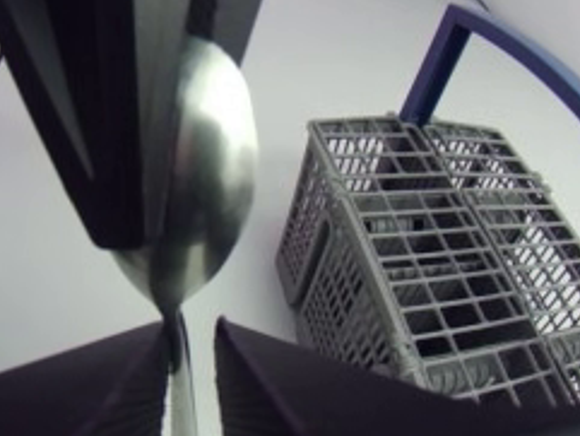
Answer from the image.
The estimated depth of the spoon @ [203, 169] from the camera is 7.5 centimetres.
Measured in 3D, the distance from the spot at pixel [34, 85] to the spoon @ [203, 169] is 2.6 centimetres.
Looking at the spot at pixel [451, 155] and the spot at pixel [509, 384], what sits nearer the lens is the spot at pixel [509, 384].
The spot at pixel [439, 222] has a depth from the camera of 28.9 centimetres.
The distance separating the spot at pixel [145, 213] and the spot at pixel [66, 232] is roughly 33.8 centimetres.
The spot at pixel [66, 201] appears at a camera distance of 39.6 centimetres.
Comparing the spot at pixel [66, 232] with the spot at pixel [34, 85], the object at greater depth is the spot at pixel [66, 232].
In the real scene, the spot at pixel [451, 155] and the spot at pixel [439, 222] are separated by 5.4 centimetres, point to point.
